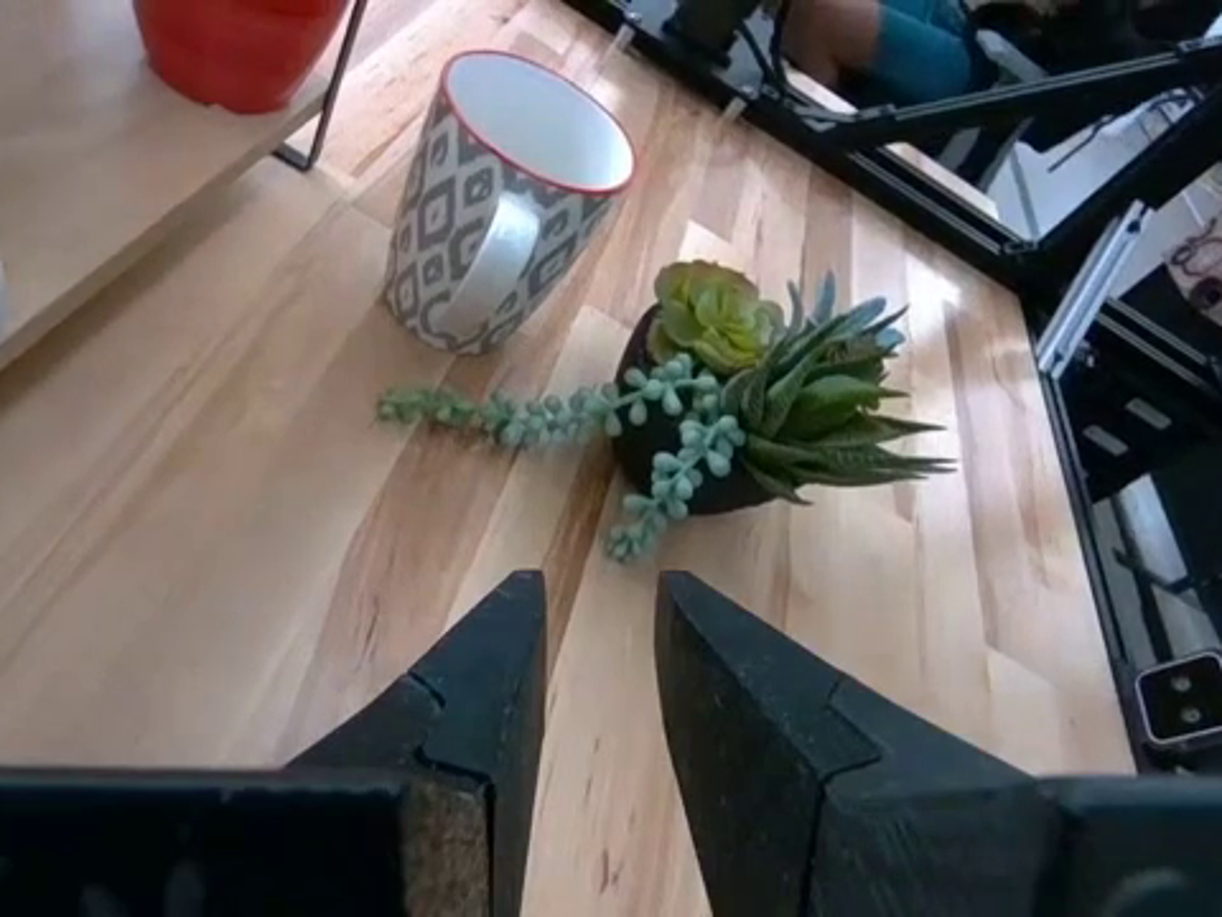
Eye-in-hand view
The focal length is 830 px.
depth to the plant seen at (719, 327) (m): 0.35
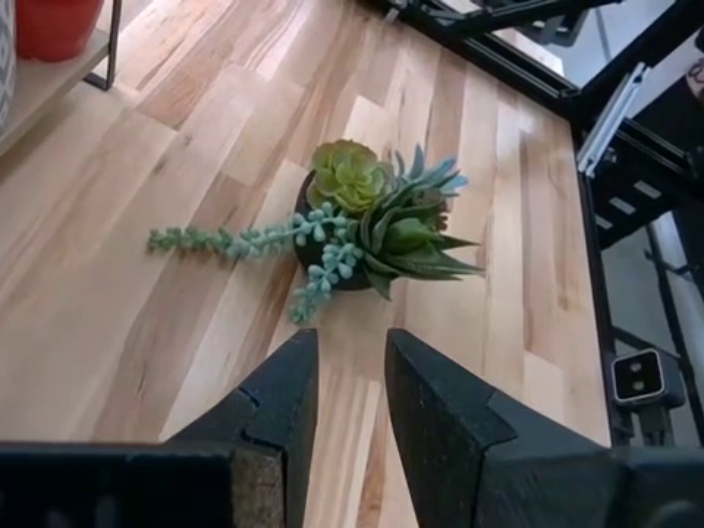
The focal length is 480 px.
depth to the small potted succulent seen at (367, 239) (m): 0.30
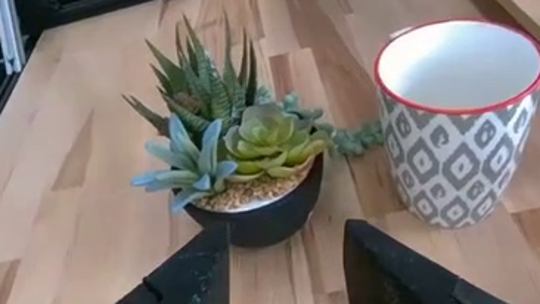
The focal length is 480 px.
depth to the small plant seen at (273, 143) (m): 0.28
